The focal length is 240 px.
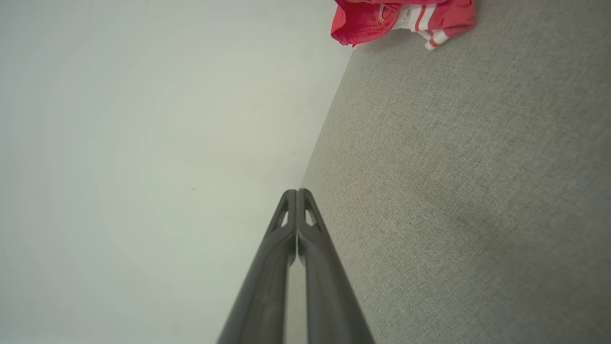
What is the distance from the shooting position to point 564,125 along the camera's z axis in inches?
4.34

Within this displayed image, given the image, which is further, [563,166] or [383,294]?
[383,294]

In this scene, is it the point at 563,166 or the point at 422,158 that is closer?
the point at 563,166

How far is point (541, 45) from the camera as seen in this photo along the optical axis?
0.410 ft

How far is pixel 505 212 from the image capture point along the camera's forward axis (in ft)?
0.42

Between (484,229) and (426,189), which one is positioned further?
(426,189)

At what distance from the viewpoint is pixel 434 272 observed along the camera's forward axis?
0.16m

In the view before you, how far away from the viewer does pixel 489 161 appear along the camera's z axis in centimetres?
14.0

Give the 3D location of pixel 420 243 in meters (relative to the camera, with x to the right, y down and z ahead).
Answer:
(0.084, 0.039, 0.172)

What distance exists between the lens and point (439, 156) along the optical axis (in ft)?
0.57

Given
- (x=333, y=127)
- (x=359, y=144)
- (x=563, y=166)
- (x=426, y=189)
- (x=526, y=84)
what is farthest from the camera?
(x=333, y=127)

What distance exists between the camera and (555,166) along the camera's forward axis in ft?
0.36

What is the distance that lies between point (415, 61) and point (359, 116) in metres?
0.10

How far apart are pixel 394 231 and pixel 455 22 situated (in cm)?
16.8

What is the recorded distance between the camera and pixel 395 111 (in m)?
0.23

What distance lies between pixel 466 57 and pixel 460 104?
0.04 metres

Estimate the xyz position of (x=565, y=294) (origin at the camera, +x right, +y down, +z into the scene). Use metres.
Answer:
(0.118, 0.047, 0.099)

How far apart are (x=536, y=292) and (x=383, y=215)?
4.54 inches

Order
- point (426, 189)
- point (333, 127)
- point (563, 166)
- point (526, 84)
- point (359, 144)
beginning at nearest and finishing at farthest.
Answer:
point (563, 166) < point (526, 84) < point (426, 189) < point (359, 144) < point (333, 127)

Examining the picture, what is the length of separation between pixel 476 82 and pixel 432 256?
124 mm

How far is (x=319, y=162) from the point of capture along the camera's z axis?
410 mm

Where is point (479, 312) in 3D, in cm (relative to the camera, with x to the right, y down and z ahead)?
(9.8, 6.9, 12.9)

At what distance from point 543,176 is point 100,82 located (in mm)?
639
